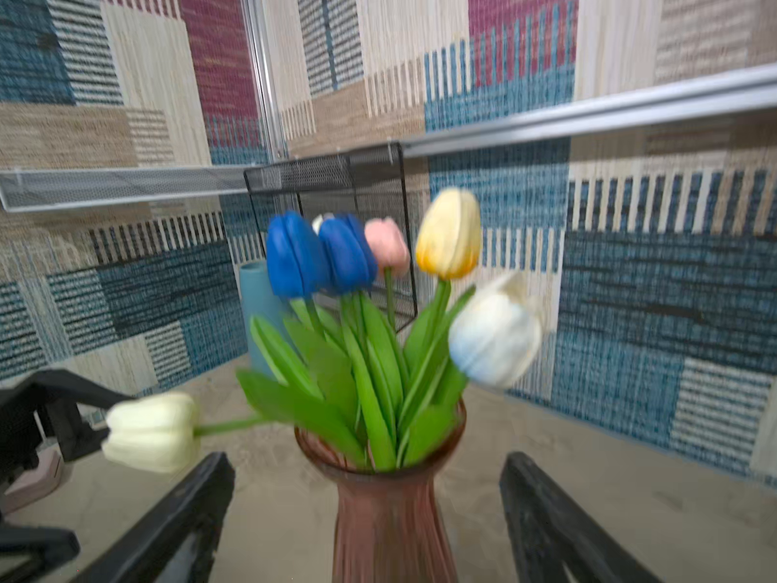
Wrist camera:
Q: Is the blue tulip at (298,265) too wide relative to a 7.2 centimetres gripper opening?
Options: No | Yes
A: No
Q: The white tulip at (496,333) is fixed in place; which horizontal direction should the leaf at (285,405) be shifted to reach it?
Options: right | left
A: right
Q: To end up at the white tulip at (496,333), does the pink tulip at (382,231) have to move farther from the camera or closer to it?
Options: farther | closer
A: closer
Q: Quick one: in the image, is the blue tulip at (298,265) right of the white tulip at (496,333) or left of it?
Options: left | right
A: left
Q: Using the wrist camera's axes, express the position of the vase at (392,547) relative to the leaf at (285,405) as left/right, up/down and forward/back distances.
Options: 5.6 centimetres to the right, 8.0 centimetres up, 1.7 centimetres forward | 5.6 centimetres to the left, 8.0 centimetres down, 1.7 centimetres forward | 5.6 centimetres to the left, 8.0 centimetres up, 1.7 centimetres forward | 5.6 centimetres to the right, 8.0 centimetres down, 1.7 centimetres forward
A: 5.6 centimetres to the right, 8.0 centimetres down, 1.7 centimetres forward
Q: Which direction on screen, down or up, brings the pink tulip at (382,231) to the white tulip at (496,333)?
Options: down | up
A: down
